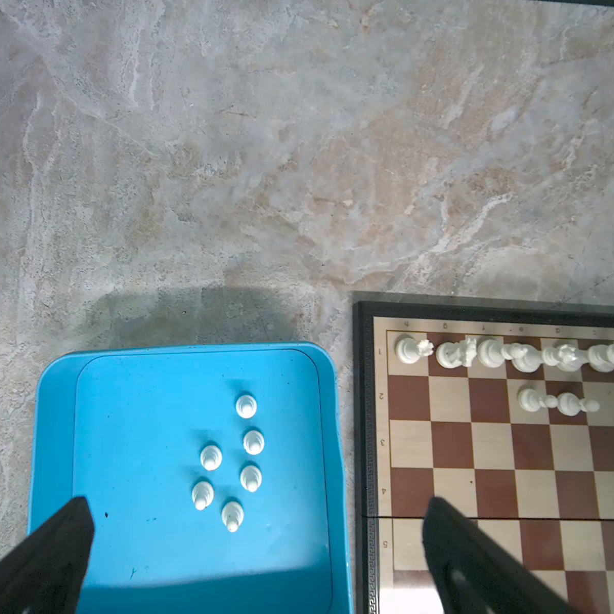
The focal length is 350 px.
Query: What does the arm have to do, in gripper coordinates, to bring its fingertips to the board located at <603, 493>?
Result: Right: 26.0 centimetres, down: 13.7 centimetres, forward: 10.9 centimetres
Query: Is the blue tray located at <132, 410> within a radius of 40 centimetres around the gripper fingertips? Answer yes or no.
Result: Yes
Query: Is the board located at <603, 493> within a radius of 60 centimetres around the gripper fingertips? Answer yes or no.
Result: Yes
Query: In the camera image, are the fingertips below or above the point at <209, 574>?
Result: Above
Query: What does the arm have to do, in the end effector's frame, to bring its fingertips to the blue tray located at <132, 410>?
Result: Left: 9.0 centimetres, down: 8.8 centimetres, forward: 14.2 centimetres
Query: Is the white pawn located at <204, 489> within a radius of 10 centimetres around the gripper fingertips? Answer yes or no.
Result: No
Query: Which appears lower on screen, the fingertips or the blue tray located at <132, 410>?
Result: The fingertips
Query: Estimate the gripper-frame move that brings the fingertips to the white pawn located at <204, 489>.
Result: Left: 3.6 centimetres, down: 12.7 centimetres, forward: 10.9 centimetres
